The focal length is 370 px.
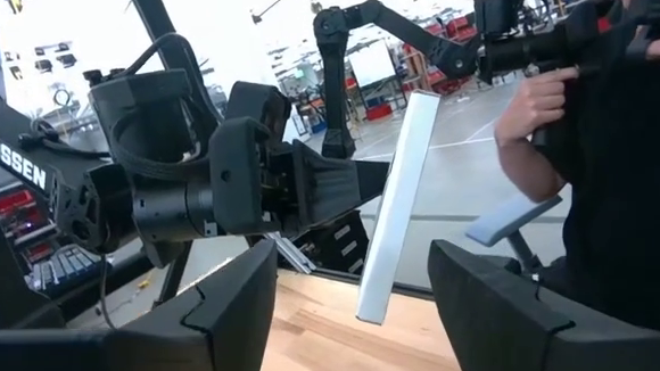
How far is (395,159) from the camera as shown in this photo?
0.583ft

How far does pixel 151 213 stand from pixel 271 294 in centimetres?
21.3

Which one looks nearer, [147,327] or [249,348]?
[147,327]

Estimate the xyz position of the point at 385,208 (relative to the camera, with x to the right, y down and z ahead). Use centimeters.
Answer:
(2.7, 1.1, 18.0)

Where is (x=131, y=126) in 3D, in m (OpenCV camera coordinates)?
(-0.140, -0.041, 0.255)

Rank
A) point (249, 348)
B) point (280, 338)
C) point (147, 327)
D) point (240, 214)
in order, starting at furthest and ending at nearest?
1. point (280, 338)
2. point (240, 214)
3. point (249, 348)
4. point (147, 327)

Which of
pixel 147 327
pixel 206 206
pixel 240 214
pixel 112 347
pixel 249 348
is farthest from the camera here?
pixel 206 206

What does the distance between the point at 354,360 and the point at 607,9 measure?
1.978 ft

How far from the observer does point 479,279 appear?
79 millimetres

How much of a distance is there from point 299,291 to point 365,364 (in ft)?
0.82

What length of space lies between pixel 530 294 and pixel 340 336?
0.45 meters

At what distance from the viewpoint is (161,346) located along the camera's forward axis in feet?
0.14

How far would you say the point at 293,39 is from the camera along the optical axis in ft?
13.99

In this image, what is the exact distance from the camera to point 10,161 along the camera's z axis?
0.33 meters

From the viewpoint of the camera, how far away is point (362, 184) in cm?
26.1

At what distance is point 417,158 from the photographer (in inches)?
6.84

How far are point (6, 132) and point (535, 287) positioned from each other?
17.87 inches

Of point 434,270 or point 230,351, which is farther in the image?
point 434,270

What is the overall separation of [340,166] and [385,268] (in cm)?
9.7

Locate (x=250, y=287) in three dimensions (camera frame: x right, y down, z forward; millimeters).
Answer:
(-17, 21, 77)

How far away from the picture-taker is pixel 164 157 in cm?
26.5

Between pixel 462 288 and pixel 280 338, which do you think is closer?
pixel 462 288

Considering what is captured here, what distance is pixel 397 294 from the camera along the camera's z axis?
52.8 cm
